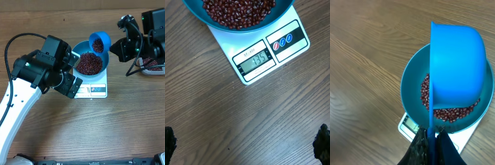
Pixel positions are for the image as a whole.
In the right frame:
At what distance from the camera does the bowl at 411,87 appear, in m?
Estimated at 0.310 m.
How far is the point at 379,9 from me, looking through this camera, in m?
0.543 m.
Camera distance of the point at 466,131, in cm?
The point at 466,131 sits about 28.5 cm away.
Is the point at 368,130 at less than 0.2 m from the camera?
No
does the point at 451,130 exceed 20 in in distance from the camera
No
